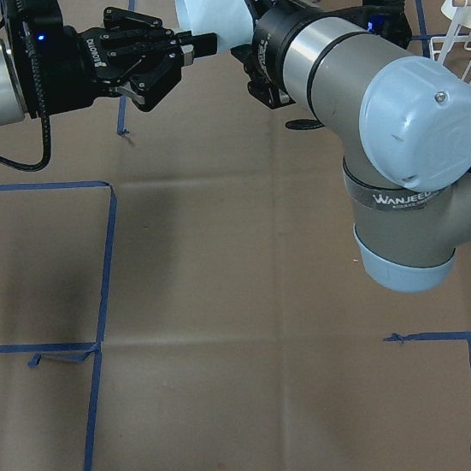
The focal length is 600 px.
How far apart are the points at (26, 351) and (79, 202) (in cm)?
22.1
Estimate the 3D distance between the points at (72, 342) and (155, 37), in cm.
45.2
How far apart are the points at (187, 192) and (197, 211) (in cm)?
3.4
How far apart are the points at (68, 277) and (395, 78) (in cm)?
62.1
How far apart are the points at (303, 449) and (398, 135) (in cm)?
51.5
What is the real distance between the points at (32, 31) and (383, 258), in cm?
31.4
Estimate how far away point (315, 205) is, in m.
0.863
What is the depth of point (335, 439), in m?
0.730
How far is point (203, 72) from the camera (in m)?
0.971
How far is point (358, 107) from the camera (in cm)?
38.0
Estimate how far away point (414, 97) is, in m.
0.353
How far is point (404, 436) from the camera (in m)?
0.732
